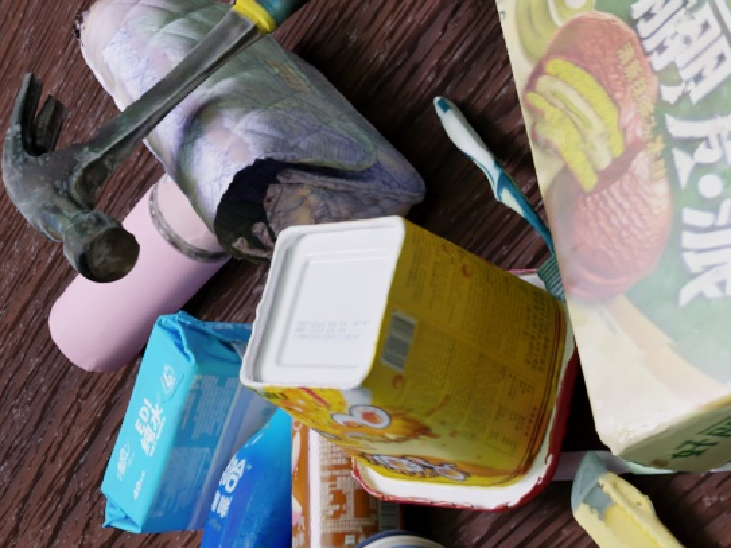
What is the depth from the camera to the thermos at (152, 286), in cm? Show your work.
Edge pixels: (197, 214), (62, 353)
Real span across the line of sight ≈ 12.7 cm
Span in pixels = √((197 − 62)² + (353 − 214)²) = 194 px
Focal length ≈ 1240 px
Depth = focal length × real span / span in pixels = 1240 × 12.7 / 194 = 81.2 cm
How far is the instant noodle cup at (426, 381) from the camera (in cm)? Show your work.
Edge pixels: (241, 366), (574, 366)
Real span across the line of sight ≈ 14.8 cm
Span in pixels = 574 − 241 = 333 px
Depth = focal length × real span / span in pixels = 1240 × 14.8 / 333 = 55.1 cm
